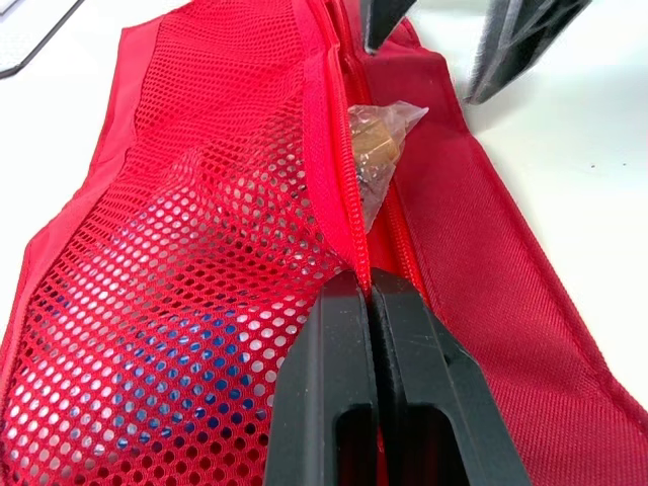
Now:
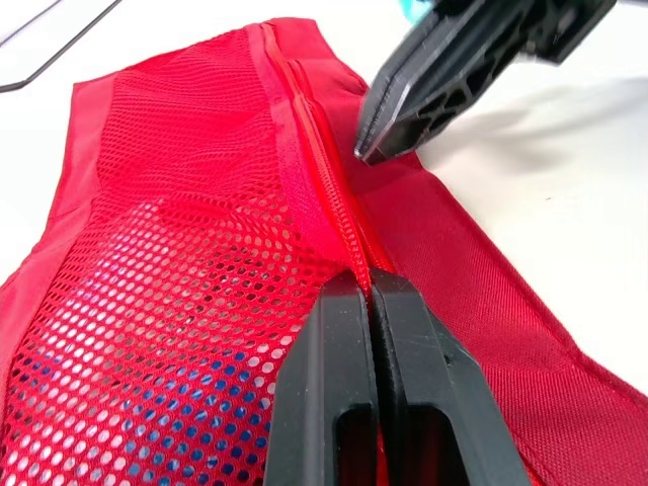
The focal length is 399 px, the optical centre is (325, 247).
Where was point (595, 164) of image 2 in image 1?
out of view
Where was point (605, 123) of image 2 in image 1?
out of view
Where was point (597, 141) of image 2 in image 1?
out of view
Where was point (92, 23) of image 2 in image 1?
out of view
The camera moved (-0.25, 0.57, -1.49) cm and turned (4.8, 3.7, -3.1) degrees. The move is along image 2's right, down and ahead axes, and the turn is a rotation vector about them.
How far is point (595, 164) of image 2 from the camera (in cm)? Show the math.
Match in image 1: out of view, so can't triangulate
Depth ≈ 15.2 cm
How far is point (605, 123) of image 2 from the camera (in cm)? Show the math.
Match in image 1: out of view, so can't triangulate
Depth ≈ 16.4 cm
